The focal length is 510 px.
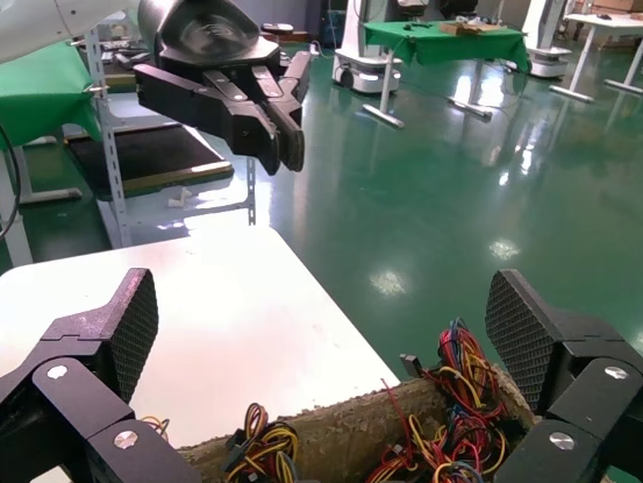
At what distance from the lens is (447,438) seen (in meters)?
0.401

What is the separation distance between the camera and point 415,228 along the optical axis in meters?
2.421

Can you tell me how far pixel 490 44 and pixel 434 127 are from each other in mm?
654

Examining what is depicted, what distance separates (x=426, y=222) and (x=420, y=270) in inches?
16.37

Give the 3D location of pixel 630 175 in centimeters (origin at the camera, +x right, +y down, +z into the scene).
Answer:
(185.1, -39.6, 316.2)

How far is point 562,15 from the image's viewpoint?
4.955 m

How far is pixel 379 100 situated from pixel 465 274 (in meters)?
2.292

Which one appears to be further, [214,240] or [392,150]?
[392,150]

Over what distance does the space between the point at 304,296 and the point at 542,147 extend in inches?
118.70

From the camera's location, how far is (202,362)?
0.778m

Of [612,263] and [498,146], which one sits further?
[498,146]

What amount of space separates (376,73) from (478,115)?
84.6 cm

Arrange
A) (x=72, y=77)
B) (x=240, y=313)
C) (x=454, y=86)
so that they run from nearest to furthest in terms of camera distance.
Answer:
(x=240, y=313), (x=72, y=77), (x=454, y=86)

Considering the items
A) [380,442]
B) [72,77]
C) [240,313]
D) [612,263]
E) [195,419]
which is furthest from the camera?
[612,263]

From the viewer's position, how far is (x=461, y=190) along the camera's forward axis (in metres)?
2.794

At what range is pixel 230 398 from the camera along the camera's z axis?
72.2 centimetres

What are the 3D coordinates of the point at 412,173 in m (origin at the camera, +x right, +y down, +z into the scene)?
(0.509, -0.382, 2.933)

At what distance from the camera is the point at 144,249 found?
1.035 m

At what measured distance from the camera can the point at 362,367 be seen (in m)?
0.802

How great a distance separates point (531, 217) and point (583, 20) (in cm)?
309.8

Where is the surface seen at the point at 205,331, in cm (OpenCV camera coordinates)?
(-19.6, 15.0, 83.6)

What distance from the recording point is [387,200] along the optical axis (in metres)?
2.638

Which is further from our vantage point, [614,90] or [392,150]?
[614,90]
